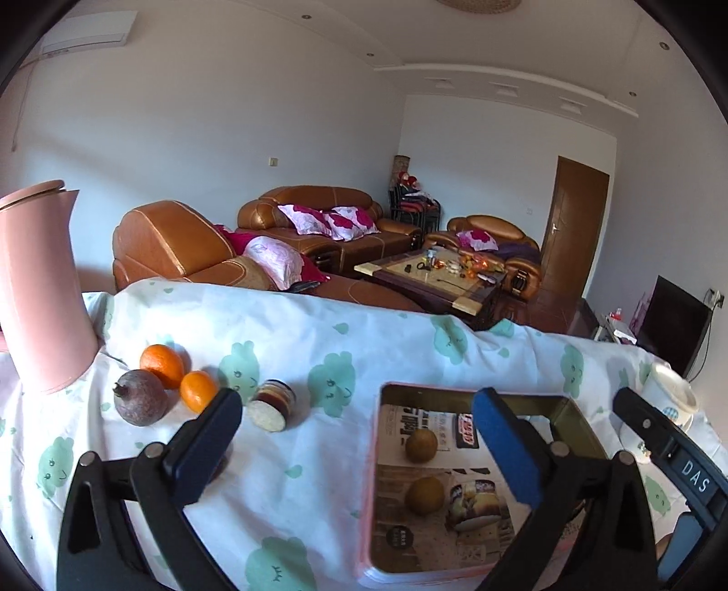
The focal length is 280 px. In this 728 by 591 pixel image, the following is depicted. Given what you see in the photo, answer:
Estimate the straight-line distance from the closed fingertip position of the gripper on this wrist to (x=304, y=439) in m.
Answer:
0.106

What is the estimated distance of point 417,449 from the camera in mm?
197

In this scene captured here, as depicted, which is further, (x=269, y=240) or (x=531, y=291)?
(x=531, y=291)

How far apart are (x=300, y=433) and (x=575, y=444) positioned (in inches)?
10.11

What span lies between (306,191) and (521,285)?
266.2 centimetres

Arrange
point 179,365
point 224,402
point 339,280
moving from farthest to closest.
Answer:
point 339,280, point 179,365, point 224,402

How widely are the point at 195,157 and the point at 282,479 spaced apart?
249.0 centimetres

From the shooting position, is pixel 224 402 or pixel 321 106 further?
pixel 321 106

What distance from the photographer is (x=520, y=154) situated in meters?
3.167

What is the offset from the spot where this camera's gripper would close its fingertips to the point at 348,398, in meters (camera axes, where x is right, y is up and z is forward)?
(-0.006, -0.045, 0.117)

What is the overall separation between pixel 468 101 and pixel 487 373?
4858 millimetres

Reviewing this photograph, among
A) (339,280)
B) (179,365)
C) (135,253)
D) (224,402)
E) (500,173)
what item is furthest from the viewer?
(500,173)

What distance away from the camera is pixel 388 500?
16.2 centimetres

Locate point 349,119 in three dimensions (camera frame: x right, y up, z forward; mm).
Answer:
(-84, 2518, 3030)

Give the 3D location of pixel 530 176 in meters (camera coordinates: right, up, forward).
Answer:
(2.612, 2.020, 3.203)

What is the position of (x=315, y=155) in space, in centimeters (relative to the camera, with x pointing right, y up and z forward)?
(-46.7, 181.1, 286.4)

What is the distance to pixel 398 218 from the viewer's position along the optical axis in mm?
4013

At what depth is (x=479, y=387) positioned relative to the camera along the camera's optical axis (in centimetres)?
24.1

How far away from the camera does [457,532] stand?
13.8 cm

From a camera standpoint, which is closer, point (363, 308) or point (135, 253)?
point (363, 308)

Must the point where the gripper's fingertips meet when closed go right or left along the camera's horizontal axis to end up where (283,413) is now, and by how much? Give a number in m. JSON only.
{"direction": "left", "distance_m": 0.055}

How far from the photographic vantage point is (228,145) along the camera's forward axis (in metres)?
1.983

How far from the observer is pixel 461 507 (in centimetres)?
13.6

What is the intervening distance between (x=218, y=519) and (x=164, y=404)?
0.109 meters

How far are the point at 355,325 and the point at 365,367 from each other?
0.138ft

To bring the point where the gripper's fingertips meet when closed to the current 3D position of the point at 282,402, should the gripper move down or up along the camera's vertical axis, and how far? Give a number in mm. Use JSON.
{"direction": "down", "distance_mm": 37}

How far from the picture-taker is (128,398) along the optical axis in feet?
0.510
